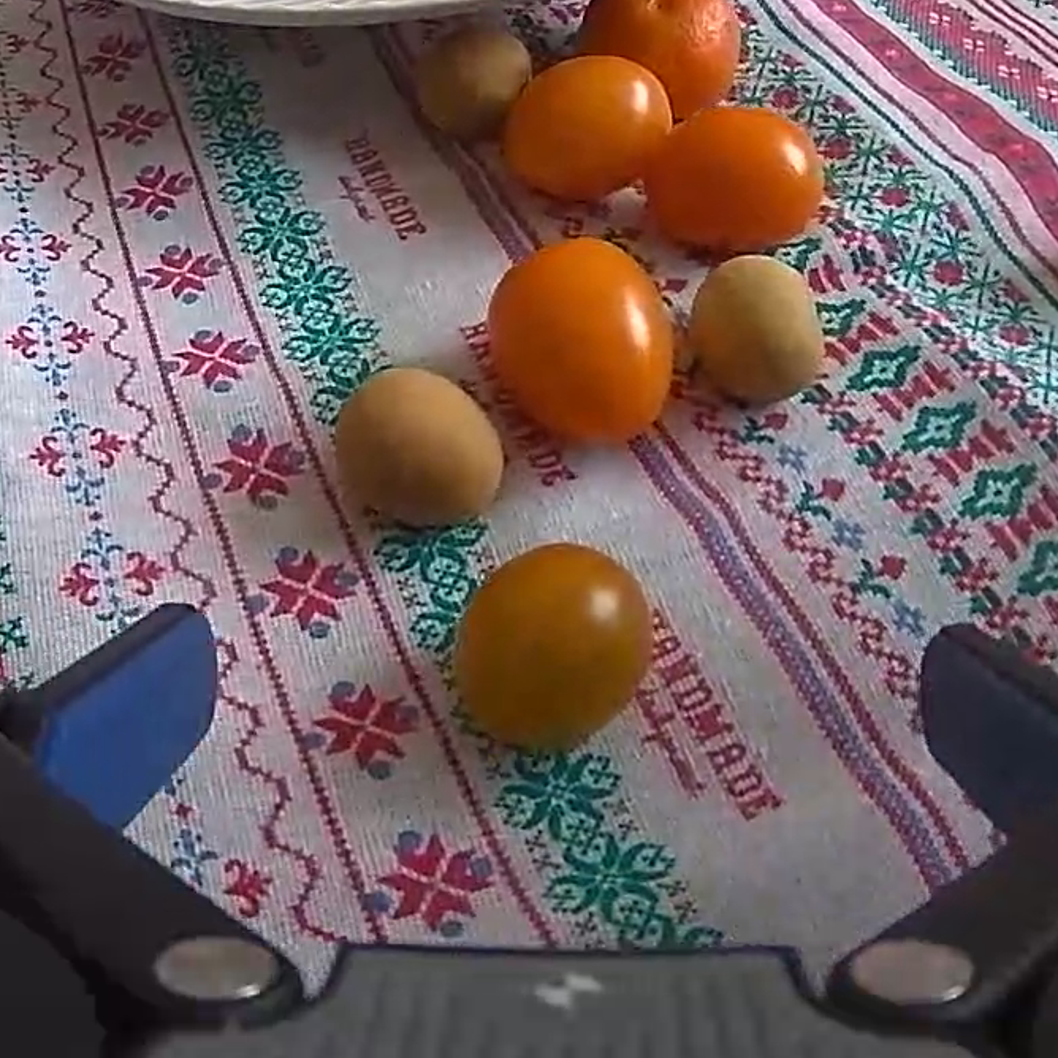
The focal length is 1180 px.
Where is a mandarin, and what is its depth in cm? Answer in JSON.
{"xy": [661, 37], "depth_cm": 26.2}
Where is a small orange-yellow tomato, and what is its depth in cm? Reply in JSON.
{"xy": [550, 642], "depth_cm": 16.6}
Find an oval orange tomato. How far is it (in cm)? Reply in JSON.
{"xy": [580, 338], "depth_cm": 20.4}
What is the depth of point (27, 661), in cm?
17.8
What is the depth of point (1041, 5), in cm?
31.7
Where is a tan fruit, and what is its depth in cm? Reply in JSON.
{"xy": [472, 75], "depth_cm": 26.2}
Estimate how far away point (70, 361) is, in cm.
22.4
